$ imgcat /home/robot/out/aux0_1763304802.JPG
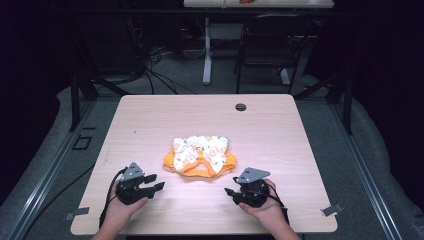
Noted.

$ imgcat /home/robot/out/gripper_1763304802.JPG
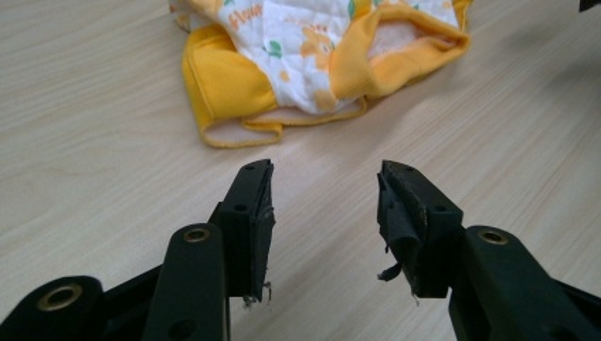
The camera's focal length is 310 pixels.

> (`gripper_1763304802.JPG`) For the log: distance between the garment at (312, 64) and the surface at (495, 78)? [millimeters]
153 millimeters
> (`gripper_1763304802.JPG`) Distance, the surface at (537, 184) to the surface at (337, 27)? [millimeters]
156 millimeters
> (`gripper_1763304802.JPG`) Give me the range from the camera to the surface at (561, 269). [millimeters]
157 millimeters
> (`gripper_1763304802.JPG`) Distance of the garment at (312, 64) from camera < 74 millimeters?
Nope
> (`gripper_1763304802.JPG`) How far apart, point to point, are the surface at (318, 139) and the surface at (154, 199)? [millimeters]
95 millimeters
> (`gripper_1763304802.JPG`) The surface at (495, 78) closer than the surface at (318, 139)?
Nope
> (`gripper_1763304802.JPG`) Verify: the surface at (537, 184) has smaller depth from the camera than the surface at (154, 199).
Nope
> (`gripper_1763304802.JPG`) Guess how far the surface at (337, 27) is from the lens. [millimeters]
197 millimeters
